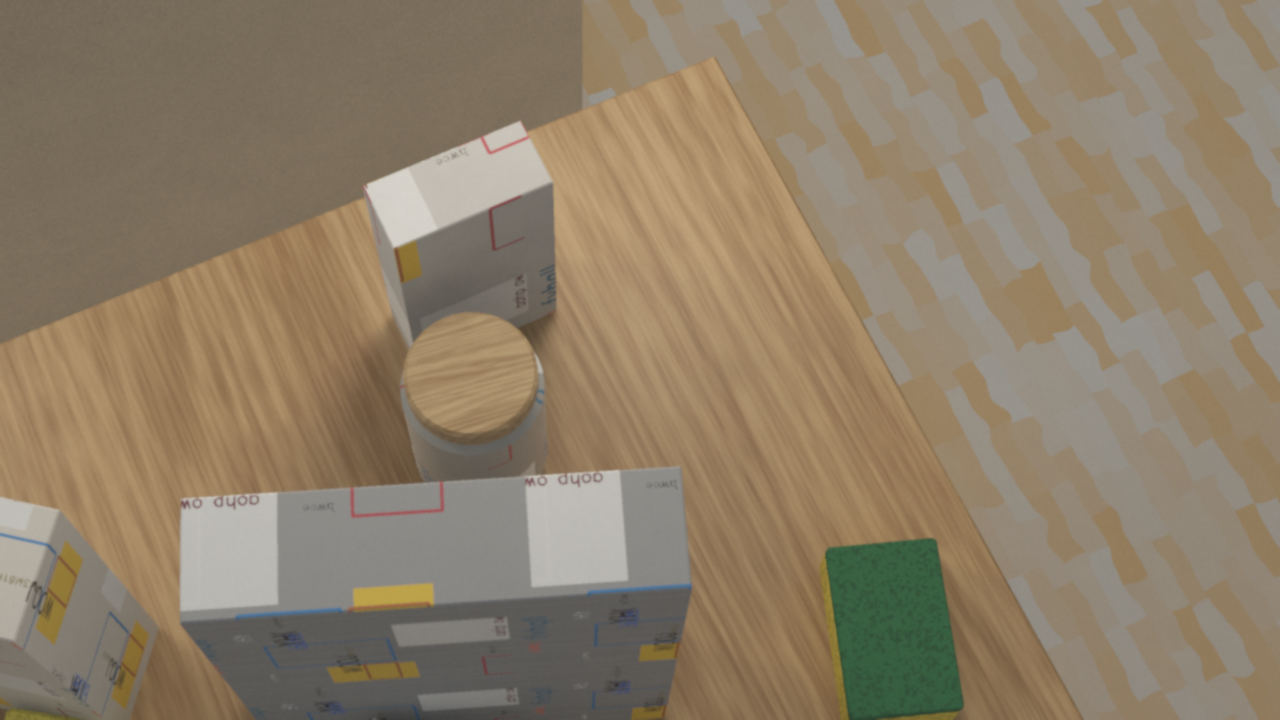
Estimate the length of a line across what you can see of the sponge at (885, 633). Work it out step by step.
Real span ≈ 6.4 cm
Edges: (830, 642), (950, 624)
Span in the image = sqrt((950 - 830)^2 + (642 - 624)^2) = 121 px
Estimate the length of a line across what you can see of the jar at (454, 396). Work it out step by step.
Real span ≈ 7.1 cm
Edges: (401, 400), (544, 391)
Span in the image = sqrt((544 - 401)^2 + (400 - 391)^2) = 143 px
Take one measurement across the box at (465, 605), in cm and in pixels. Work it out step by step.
Real span ≈ 20.4 cm
Edges: (180, 624), (691, 591)
Span in the image = sqrt((691 - 180)^2 + (624 - 591)^2) = 512 px
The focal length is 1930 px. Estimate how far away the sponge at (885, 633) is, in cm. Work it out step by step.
Depth = focal length * real span / span in the image = 1930 * 6.4 / 121 = 102.1 cm
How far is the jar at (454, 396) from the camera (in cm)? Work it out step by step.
Depth = focal length * real span / span in the image = 1930 * 7.1 / 143 = 95.8 cm
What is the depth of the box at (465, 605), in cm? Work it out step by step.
Depth = focal length * real span / span in the image = 1930 * 20.4 / 512 = 76.9 cm
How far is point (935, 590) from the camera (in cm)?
102.5
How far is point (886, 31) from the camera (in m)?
1.898
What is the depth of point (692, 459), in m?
1.082
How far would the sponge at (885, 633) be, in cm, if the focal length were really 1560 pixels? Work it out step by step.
Depth = focal length * real span / span in the image = 1560 * 6.4 / 121 = 82.5 cm
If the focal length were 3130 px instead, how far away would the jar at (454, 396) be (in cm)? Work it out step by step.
Depth = focal length * real span / span in the image = 3130 * 7.1 / 143 = 155.4 cm
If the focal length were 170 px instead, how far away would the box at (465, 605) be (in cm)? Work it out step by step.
Depth = focal length * real span / span in the image = 170 * 20.4 / 512 = 6.8 cm
